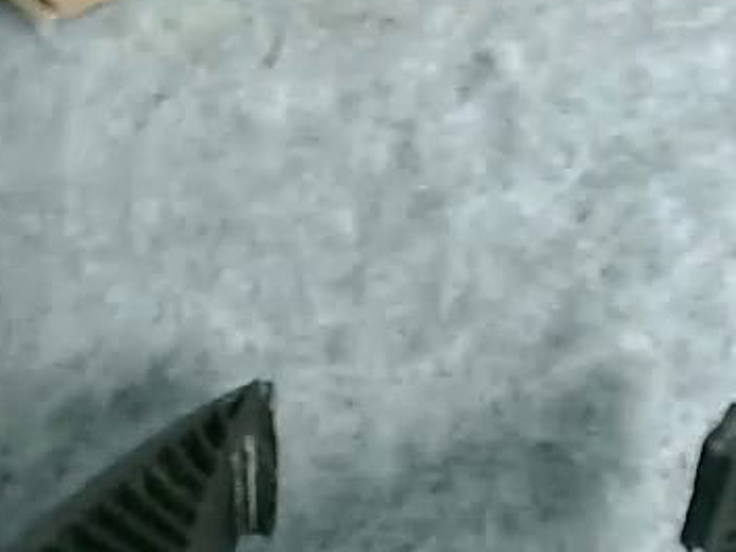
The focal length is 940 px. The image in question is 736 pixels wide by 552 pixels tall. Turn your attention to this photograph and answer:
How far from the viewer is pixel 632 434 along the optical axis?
13.7 cm

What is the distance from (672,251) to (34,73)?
105mm

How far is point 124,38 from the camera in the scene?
152 mm

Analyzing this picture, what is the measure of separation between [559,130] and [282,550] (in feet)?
0.247

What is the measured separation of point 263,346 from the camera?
0.143 meters

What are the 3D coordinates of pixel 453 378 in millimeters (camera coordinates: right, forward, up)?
(13, 140, -15)

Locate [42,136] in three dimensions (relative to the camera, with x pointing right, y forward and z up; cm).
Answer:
(-5.3, 15.0, 2.3)

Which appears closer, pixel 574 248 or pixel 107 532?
pixel 107 532

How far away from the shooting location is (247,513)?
0.114 meters

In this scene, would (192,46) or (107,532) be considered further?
(192,46)

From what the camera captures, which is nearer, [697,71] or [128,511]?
[128,511]

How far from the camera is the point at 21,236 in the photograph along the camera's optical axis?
148 mm

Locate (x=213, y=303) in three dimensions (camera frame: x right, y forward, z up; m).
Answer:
(-0.024, 0.144, -0.004)

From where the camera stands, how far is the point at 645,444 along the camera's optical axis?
13.6cm

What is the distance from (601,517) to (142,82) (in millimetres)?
97

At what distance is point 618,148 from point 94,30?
0.086 metres

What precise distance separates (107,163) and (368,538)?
0.232ft

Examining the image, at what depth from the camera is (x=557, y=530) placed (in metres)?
0.136

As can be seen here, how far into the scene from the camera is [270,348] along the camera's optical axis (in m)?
0.143

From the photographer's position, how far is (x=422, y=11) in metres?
0.148

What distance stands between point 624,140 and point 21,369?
9.9cm
